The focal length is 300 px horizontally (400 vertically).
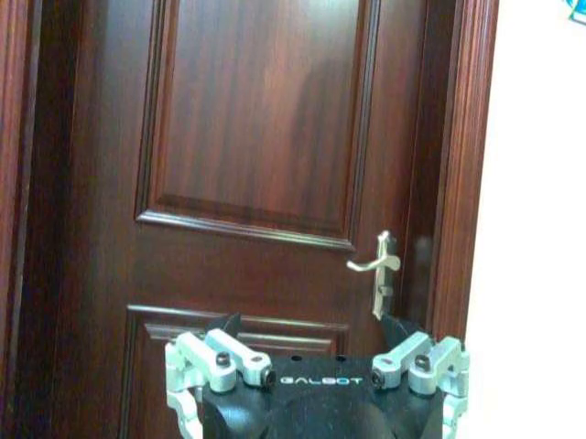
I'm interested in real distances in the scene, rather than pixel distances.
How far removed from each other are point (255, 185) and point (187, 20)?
0.249 metres

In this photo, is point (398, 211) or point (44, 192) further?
point (398, 211)

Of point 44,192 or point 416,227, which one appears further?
point 416,227

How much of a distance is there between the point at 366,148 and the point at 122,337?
1.718 ft

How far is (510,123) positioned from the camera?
1.834 feet

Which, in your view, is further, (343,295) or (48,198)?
(343,295)

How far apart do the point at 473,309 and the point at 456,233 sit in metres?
0.124

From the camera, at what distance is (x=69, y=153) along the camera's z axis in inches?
19.62

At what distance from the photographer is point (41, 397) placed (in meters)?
0.477

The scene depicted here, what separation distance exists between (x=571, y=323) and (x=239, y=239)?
2.144 ft

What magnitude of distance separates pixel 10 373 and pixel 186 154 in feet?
1.123

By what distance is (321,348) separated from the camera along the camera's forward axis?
23.32 inches

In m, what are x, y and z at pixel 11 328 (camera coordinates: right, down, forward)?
(-0.401, 0.116, 0.416)

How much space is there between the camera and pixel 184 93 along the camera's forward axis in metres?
0.538

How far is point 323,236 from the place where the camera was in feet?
1.937

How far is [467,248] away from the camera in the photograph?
510 mm

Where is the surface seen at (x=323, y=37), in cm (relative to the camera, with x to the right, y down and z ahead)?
(4.8, -26.5, 58.6)

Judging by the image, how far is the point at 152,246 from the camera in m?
0.529

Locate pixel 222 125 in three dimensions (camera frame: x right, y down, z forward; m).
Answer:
(-0.142, -0.129, 0.553)

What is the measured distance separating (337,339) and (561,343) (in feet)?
1.419

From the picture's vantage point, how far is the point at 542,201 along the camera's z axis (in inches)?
22.47
